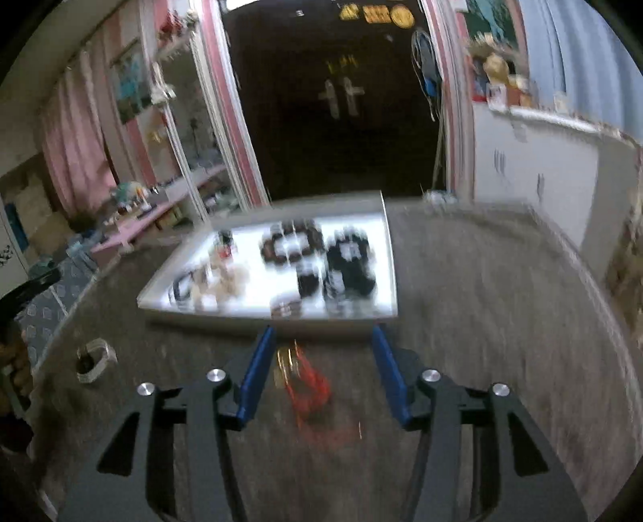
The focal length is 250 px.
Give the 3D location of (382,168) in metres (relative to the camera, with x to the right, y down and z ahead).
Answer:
(0.447, -0.719, 1.715)

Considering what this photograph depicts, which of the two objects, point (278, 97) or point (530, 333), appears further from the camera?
point (278, 97)

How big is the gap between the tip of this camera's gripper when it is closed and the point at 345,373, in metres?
0.09

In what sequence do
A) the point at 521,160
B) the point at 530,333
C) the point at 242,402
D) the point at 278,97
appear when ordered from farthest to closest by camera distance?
1. the point at 278,97
2. the point at 521,160
3. the point at 530,333
4. the point at 242,402

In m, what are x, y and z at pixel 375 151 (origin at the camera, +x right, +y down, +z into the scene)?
(0.383, -0.822, 1.645)

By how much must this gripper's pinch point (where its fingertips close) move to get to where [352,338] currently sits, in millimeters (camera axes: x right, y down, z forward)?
(26, 32, 90)

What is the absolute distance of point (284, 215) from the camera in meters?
0.42

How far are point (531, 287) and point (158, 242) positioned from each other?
28.00 inches

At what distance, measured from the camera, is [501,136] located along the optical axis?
875mm

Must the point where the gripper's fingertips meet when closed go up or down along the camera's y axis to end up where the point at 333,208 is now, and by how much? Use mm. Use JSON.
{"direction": "up", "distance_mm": 129}

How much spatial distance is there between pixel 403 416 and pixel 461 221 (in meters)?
0.36

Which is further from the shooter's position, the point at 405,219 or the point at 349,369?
the point at 405,219

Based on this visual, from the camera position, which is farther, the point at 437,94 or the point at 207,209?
the point at 207,209

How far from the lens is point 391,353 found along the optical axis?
91 mm

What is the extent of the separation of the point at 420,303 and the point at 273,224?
29.2 cm

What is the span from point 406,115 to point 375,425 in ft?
5.98

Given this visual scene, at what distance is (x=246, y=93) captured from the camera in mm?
1446

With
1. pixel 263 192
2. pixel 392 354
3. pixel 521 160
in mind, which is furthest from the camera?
pixel 263 192

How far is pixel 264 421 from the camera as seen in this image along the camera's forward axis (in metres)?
0.17

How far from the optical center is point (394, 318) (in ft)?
0.65

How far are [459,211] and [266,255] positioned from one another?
321mm

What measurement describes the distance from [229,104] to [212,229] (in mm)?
1454

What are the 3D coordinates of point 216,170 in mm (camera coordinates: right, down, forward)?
(-965, -853, 1990)

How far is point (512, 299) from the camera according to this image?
0.20 metres

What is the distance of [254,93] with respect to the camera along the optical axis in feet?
4.75

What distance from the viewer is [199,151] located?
174.5 centimetres

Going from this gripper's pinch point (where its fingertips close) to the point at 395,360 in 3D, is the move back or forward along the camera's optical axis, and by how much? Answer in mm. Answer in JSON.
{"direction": "back", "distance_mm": 43}
